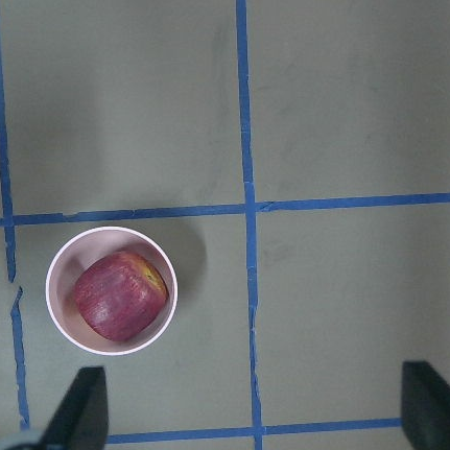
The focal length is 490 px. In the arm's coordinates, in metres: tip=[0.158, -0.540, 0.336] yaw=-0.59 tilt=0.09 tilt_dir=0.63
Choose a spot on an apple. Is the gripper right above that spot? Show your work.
Apple: at (119, 295)
Where the gripper would land: (219, 250)
Error right in the picture ≈ -0.096 m
Error up in the picture ≈ -0.035 m
Picture right, in the arm's axes = (cos(yaw), sin(yaw)) = (cos(-0.59), sin(-0.59)) = (0.831, -0.556)
Picture up, in the arm's axes = (-sin(yaw), cos(yaw)) = (0.556, 0.831)
Move = error right · picture right + error up · picture up = -0.096 · (0.831, -0.556) + (-0.035) · (0.556, 0.831) = (-0.099, 0.024) m
New position = tip + move = (0.158, -0.540) + (-0.099, 0.024) = (0.059, -0.516) m
Length of the move = √((-0.099)² + 0.024²) = 0.102 m
Lined up (within 0.02 m)? 0.102 ≥ 0.02, so no
